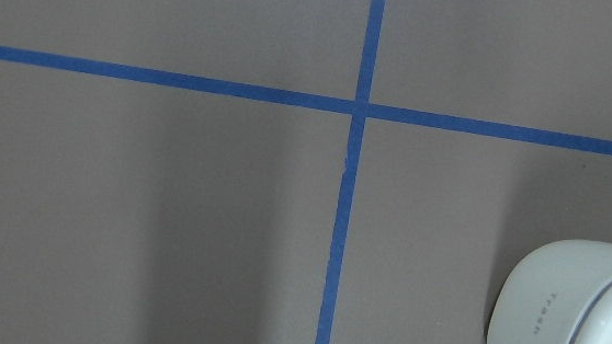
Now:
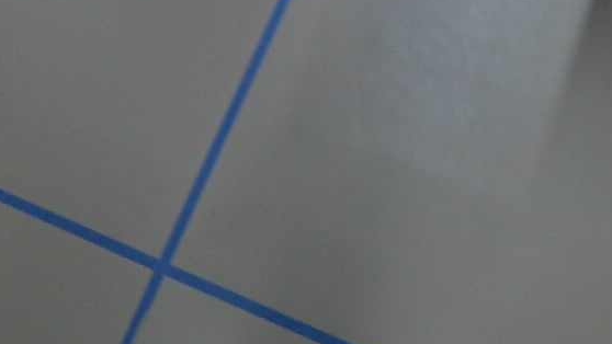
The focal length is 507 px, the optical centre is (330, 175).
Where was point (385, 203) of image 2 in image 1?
out of view
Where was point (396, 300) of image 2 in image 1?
out of view
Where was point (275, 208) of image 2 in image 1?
out of view
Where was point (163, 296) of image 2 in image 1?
out of view
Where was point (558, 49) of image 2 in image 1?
out of view
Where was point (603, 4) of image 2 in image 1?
out of view
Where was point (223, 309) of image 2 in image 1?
out of view
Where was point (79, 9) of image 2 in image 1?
out of view
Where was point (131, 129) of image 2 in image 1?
out of view
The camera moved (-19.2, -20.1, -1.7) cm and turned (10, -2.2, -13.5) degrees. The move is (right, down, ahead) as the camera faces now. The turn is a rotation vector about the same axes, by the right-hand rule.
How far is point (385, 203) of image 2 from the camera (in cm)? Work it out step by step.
Match in image 1: out of view, so can't triangulate
Depth by eye ≈ 42.3 cm
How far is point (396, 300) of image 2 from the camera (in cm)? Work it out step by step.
Match in image 1: out of view, so can't triangulate
Depth by eye ≈ 40.9 cm
